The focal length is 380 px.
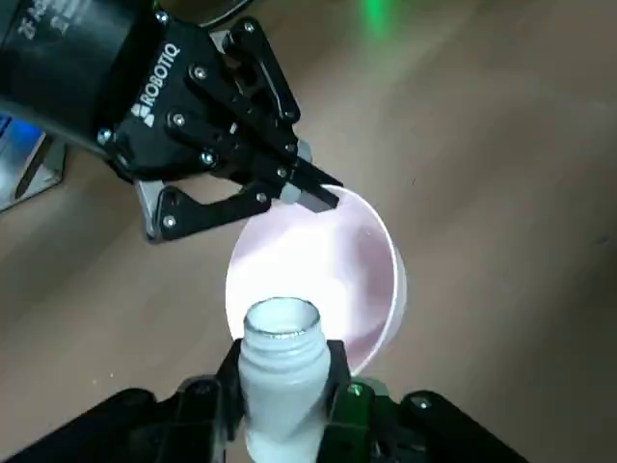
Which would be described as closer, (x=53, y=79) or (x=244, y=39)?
(x=53, y=79)

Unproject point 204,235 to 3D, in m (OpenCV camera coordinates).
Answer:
(-0.151, -0.001, 0.536)

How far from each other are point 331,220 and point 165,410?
0.504ft

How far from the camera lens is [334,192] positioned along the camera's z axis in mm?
217

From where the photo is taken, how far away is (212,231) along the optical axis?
536mm

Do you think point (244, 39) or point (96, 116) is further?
point (244, 39)

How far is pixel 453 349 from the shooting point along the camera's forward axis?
0.364 metres

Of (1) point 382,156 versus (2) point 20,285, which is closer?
(1) point 382,156

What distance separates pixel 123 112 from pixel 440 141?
43.0 centimetres

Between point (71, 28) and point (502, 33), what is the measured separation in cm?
61.7

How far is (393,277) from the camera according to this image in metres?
0.208

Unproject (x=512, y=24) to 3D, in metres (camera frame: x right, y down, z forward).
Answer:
(0.309, -0.325, 0.566)

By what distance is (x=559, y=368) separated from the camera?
0.330m

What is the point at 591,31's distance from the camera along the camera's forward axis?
0.513m

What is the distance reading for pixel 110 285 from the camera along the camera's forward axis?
54.3 cm

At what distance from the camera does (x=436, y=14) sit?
24.89 inches

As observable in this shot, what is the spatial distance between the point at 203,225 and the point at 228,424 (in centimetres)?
8.5

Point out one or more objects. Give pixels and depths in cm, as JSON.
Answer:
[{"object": "vitamin box", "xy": [284, 380], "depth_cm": 11.6}]
